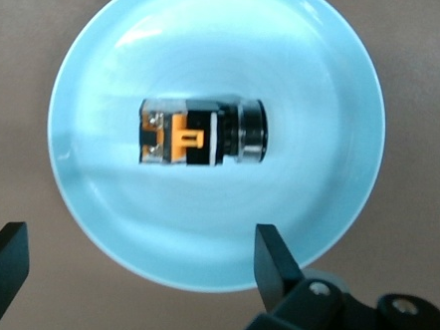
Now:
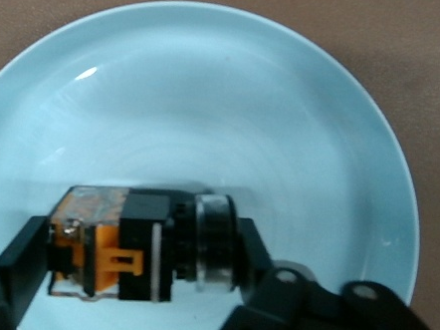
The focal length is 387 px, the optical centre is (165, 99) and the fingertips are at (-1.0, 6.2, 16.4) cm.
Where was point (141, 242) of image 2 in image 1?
[203, 125]
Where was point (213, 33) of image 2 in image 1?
out of view
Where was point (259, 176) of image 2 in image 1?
[276, 94]
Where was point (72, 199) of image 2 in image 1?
[149, 104]
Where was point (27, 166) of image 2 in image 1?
[110, 83]
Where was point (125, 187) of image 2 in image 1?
[182, 99]
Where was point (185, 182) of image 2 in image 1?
[224, 95]
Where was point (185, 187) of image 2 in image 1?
[224, 98]
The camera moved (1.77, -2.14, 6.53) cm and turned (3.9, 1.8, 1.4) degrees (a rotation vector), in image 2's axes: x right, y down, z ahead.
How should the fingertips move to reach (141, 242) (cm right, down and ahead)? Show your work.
Same point in image 1: (203, 125)
Lens distortion: small
Corrected for the turn = (203, 125) rotated by (-3.9, -1.8, -1.4) degrees = (192, 151)
Disparity in y = 151 - 242 = -91 px
Pixels from centre = 151 - 99 = 52 px
Depth = (focal length × move down - pixels from centre × move ahead) / disparity = (387 × (-2.14) - 52 × 6.53) / (-91) = (-828.18 - 339.56) / (-91) = -1167.74 / (-91) = 12.8 cm
Right of the camera = (x - centre x) × depth / focal length = (141 - 165) × 12.8 / 387 = -0.8 cm
Down from the camera = (y - centre y) × depth / focal length = (242 - 99) × 12.8 / 387 = 4.7 cm
Offset = (right, down, depth) - fingertips = (-0.8, 4.7, 12.8) - (-1.0, 6.2, 16.4) = (0.2, -1.5, -3.6) cm
Between the fingers? maybe
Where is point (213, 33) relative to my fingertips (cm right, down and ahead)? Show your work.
Same point in image 1: out of view, so can't triangulate
Depth by eye ≈ 14.6 cm
Right of the camera = (x - centre x) × depth / focal length = (213 - 165) × 14.6 / 387 = 1.8 cm
Down from the camera = (y - centre y) × depth / focal length = (33 - 99) × 14.6 / 387 = -2.5 cm
Offset = (right, down, depth) - fingertips = (1.8, -2.5, 14.6) - (-1.0, 6.2, 16.4) = (2.8, -8.7, -1.8) cm
Between the fingers? no
